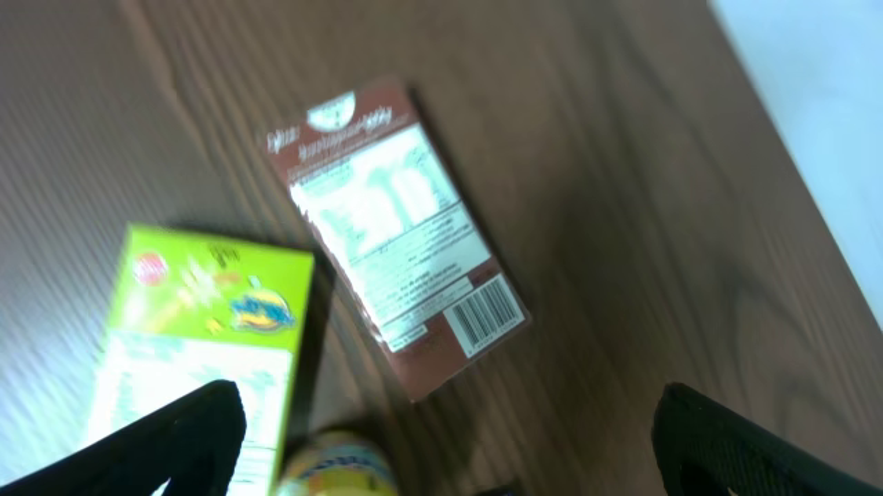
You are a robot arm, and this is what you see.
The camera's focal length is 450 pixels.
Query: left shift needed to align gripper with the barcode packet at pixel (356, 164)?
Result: Yes
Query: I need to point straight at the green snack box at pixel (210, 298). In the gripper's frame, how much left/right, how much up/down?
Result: 0.105 metres left, 0.037 metres down
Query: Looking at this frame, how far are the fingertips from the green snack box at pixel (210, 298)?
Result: ~0.150 metres
